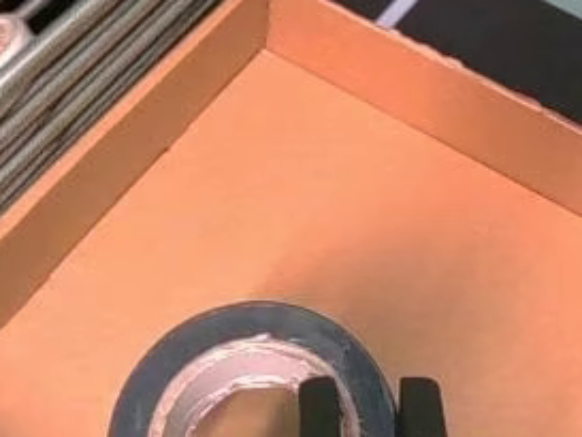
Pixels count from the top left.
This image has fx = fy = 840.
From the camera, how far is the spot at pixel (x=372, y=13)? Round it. The range from the camera to the spot at pixel (x=372, y=13) is 36 cm.
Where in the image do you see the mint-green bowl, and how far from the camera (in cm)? I don't see any mint-green bowl in this image.
